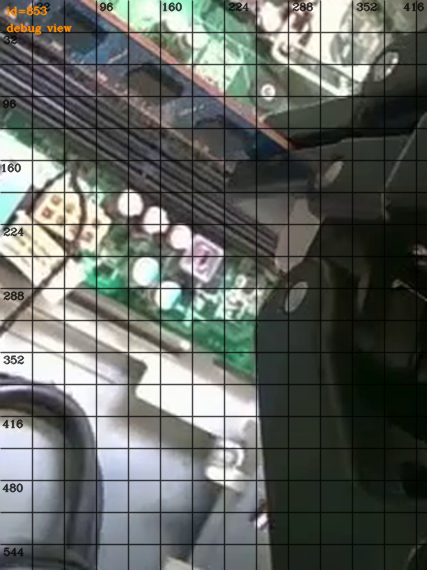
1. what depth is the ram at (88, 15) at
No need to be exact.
14 centimetres
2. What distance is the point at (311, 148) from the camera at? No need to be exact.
13 centimetres
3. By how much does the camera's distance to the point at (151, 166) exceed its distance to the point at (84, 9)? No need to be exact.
10 centimetres
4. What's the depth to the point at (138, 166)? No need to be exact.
24 centimetres
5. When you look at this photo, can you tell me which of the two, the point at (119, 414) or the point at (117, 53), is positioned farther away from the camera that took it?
the point at (119, 414)
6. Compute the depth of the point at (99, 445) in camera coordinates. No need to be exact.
26 centimetres
